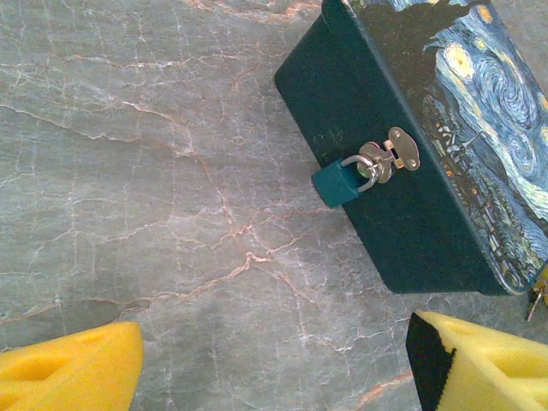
A crop window starts centred on the image; to bring it closer to the starry-night tin box @ (413, 96), should it slide left or right?

right

If the centre marker had to be moved to sit on the starry-night tin box @ (413, 96), should the marker go right or left?

right

